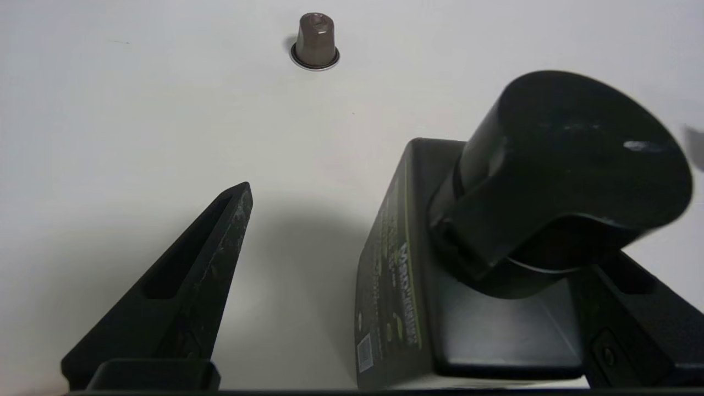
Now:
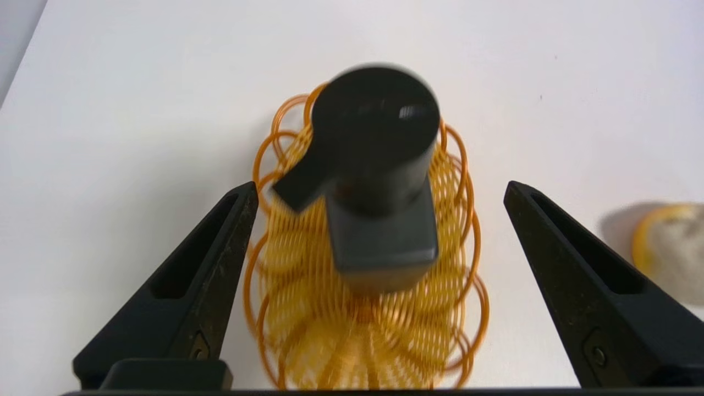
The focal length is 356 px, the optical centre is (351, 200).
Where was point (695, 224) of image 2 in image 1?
out of view
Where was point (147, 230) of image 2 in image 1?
out of view
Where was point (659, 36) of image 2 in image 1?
[154, 114]
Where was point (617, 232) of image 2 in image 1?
out of view
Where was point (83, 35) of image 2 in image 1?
out of view
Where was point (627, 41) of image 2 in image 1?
[108, 126]
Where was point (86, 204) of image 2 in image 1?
out of view
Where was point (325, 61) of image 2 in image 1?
out of view
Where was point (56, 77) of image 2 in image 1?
out of view
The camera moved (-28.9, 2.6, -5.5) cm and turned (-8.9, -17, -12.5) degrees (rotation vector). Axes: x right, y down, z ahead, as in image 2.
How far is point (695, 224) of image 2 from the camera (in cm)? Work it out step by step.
Same point in image 1: out of view, so can't triangulate
Depth by eye ≈ 19.1 cm
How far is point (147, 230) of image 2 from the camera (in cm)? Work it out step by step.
Same point in image 1: out of view, so can't triangulate
Depth by eye ≈ 24.5 cm
